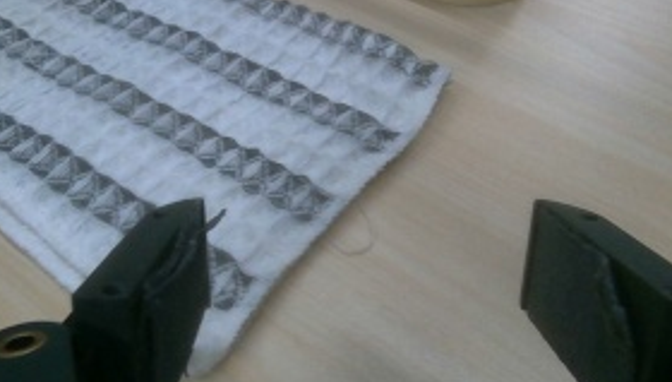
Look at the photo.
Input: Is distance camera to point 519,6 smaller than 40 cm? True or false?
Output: True.
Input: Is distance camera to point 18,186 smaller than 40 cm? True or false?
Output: True.
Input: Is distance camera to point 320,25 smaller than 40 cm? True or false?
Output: True.
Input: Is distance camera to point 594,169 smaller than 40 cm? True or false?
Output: True.
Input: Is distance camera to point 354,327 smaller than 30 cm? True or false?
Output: True.
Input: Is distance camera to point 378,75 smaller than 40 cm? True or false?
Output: True.
